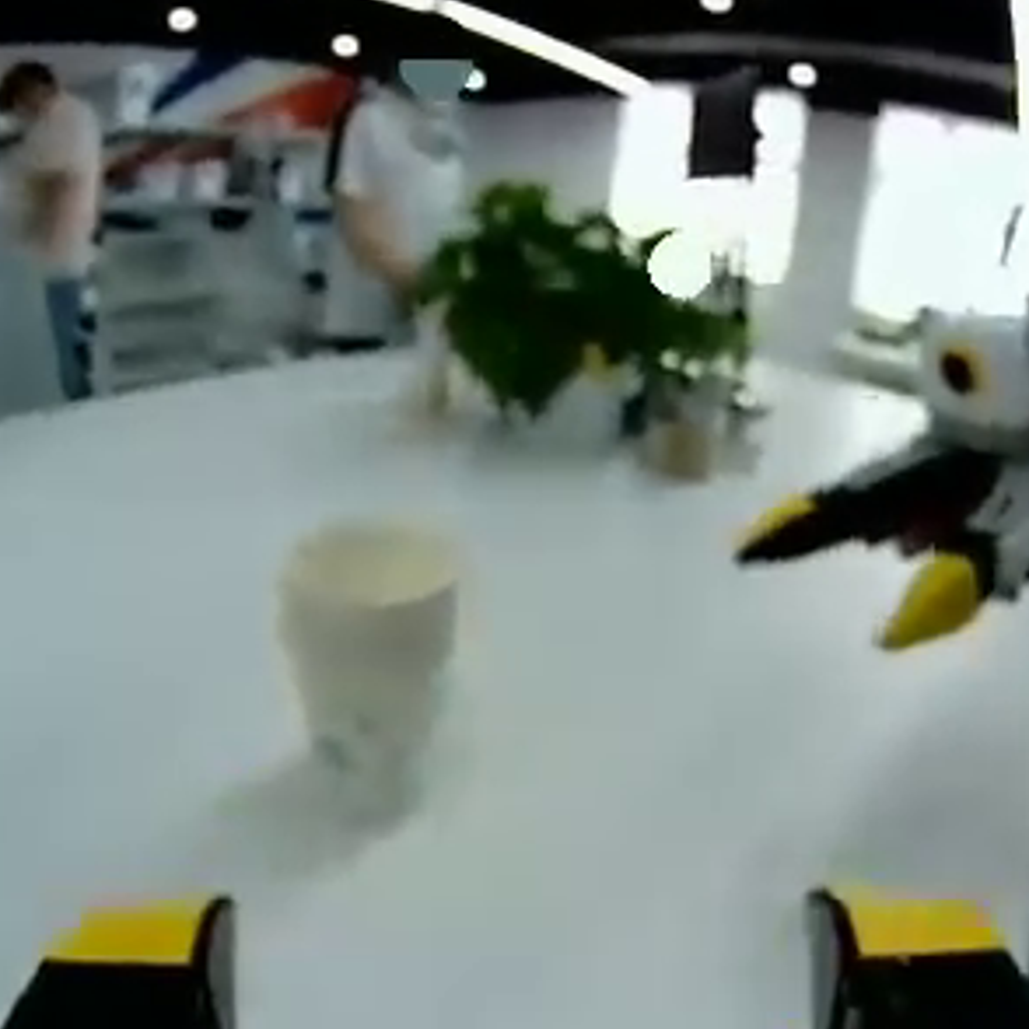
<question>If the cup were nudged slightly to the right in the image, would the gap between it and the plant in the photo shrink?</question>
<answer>yes</answer>
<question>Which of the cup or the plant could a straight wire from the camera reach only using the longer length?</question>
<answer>the plant</answer>
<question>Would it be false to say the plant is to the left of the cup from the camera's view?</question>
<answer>yes</answer>
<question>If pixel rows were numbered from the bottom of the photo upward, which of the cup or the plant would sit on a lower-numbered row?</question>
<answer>the cup</answer>
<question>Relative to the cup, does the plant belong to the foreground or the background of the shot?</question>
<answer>the background</answer>
